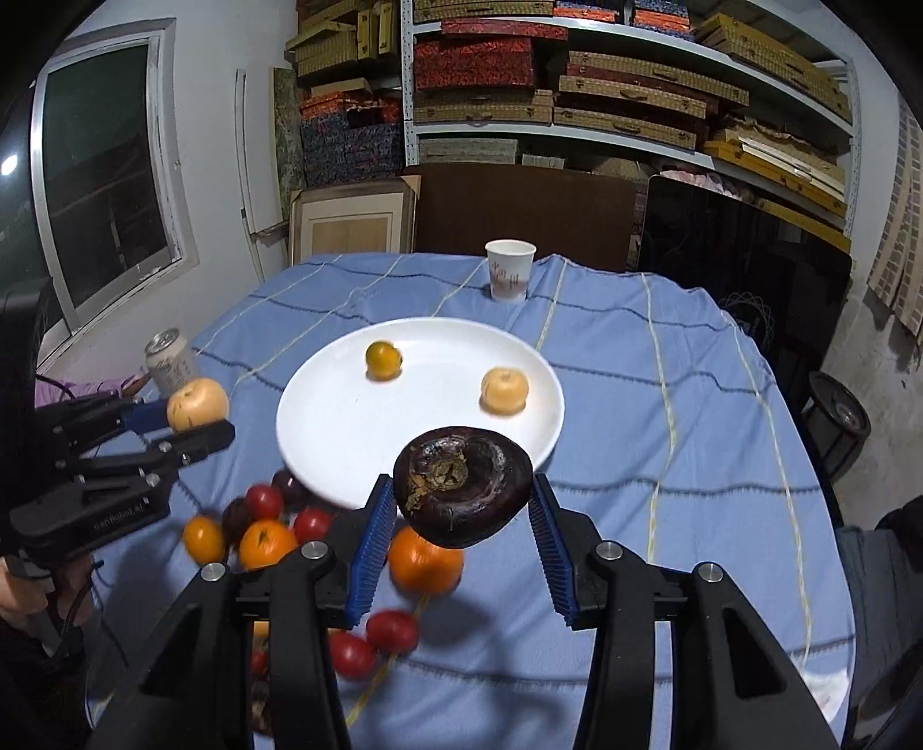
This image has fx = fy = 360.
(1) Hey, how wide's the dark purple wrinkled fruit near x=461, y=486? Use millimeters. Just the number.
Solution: 46
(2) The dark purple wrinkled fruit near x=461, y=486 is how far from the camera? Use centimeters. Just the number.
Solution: 11.1
